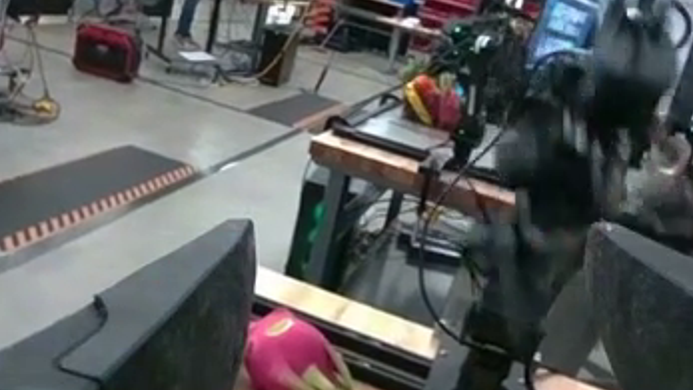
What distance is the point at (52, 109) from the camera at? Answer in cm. Its depth is about 403.8 centimetres.
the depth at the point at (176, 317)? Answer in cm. 7.5 centimetres from the camera.
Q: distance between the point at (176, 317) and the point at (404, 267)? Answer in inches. They're about 110.1 inches apart.
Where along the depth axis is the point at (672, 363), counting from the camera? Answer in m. Around 0.082 metres.
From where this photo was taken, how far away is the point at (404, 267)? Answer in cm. Depth: 284.1 centimetres.
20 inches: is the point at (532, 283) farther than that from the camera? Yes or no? Yes
